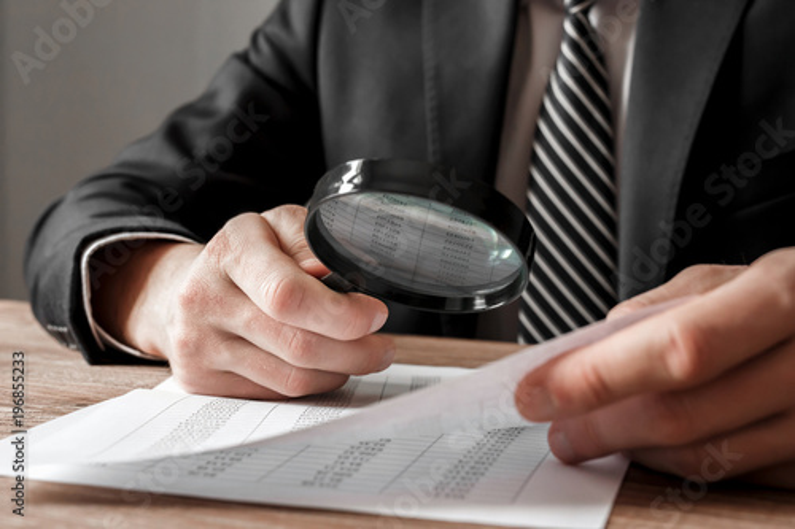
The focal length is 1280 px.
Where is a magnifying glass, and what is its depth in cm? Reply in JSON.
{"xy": [418, 235], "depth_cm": 54.5}
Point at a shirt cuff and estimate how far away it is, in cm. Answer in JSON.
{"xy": [86, 286], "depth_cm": 73.1}
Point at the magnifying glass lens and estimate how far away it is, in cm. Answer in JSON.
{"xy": [420, 243], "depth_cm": 55.0}
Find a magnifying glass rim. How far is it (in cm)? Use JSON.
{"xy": [431, 193], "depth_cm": 49.9}
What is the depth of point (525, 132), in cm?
92.5
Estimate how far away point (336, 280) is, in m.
0.578
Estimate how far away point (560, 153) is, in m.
0.881
